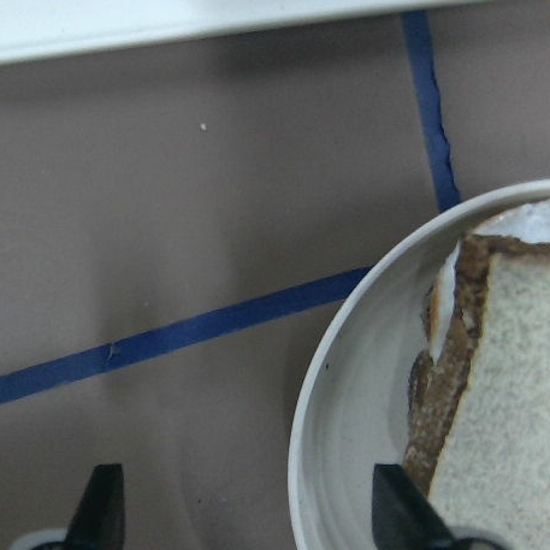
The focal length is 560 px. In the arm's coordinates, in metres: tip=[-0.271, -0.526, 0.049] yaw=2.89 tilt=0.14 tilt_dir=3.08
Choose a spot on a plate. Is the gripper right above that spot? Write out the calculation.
Plate: at (349, 427)
Spot straight below the gripper: (216, 429)
Error right in the picture ≈ 0.051 m
Error up in the picture ≈ 0.000 m
Picture right, in the arm's axes = (cos(yaw), sin(yaw)) = (cos(2.89), sin(2.89)) = (-0.969, 0.249)
Picture up, in the arm's axes = (-sin(yaw), cos(yaw)) = (-0.249, -0.969)
Move = error right * picture right + error up * picture up = 0.051 * (-0.969, 0.249) + 0.000 * (-0.249, -0.969) = (-0.049, 0.013) m
New position = tip + move = (-0.271, -0.526) + (-0.049, 0.013) = (-0.320, -0.513) m
Distance to move = sqrt((-0.049)^2 + 0.013^2) = 0.051 m
Lined up (within 0.02 m)? 0.051 >= 0.02, so no
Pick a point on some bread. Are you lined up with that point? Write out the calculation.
Bread: at (494, 454)
Spot straight below the gripper: (216, 429)
Error right in the picture ≈ 0.085 m
Error up in the picture ≈ 0.001 m
Picture right, in the arm's axes = (cos(yaw), sin(yaw)) = (cos(2.89), sin(2.89)) = (-0.969, 0.249)
Picture up, in the arm's axes = (-sin(yaw), cos(yaw)) = (-0.249, -0.969)
Move = error right * picture right + error up * picture up = 0.085 * (-0.969, 0.249) + 0.001 * (-0.249, -0.969) = (-0.083, 0.020) m
New position = tip + move = (-0.271, -0.526) + (-0.083, 0.020) = (-0.354, -0.506) m
Distance to move = sqrt((-0.083)^2 + 0.020^2) = 0.085 m
Lined up (within 0.02 m)? 0.085 >= 0.02, so no
